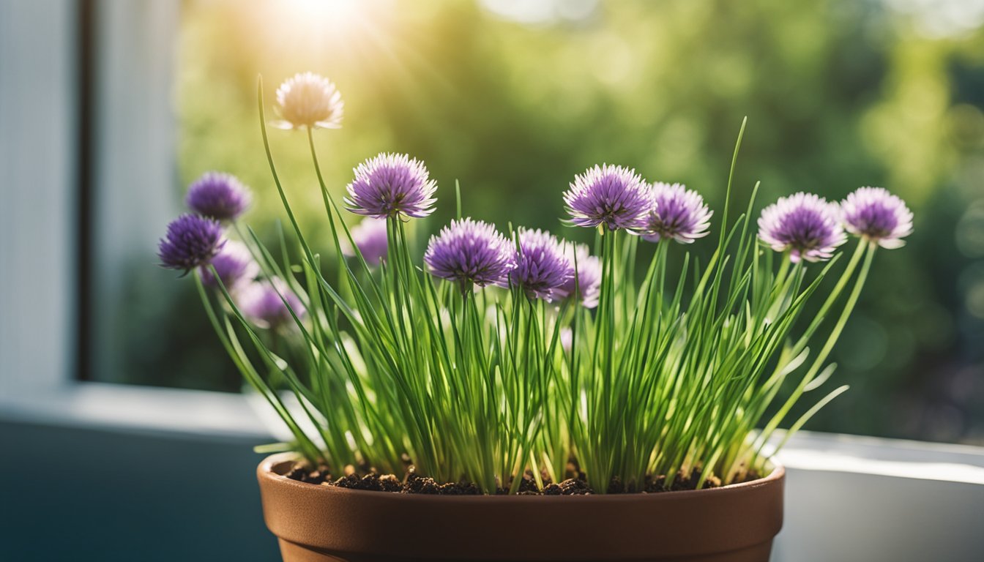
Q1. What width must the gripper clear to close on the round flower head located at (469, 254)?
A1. Something like 2.9 centimetres.

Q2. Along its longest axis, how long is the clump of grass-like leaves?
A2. close to 25.6 centimetres

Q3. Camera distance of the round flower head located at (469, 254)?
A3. Approximately 39.9 centimetres.

